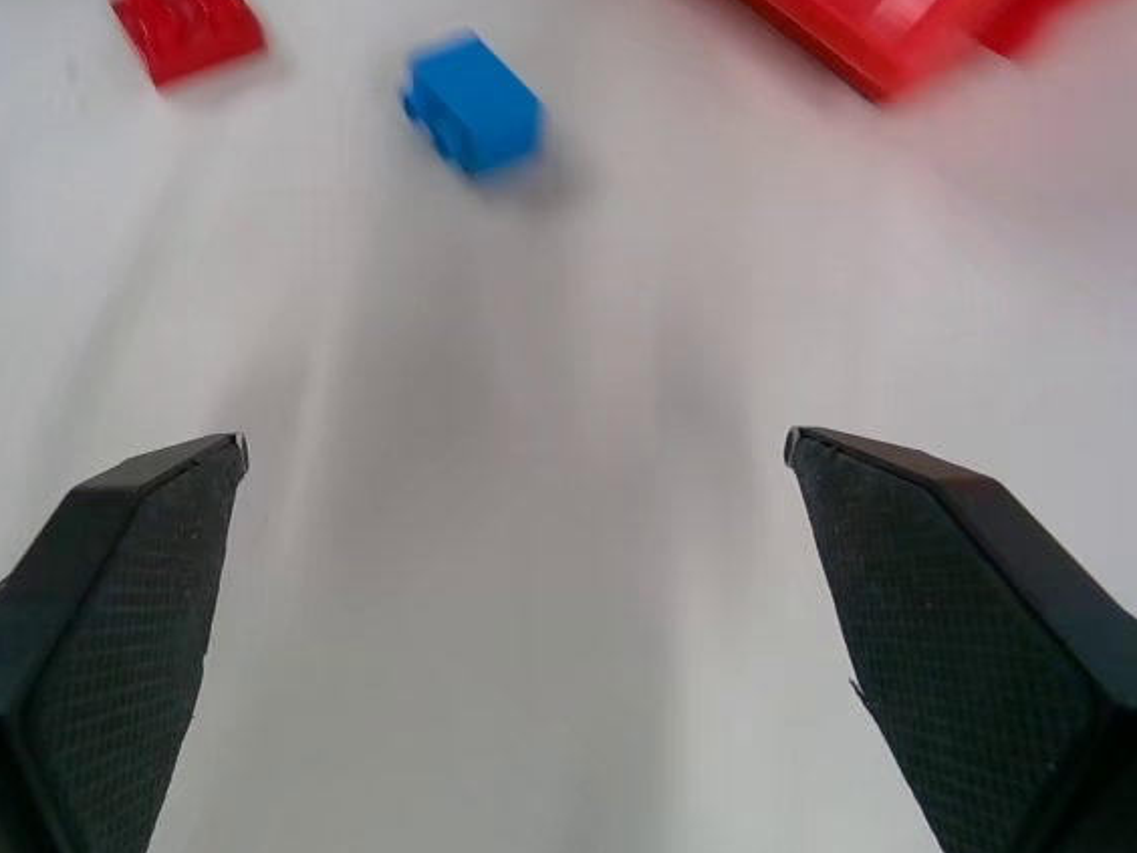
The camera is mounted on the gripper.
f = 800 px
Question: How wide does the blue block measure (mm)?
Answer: 37 mm.

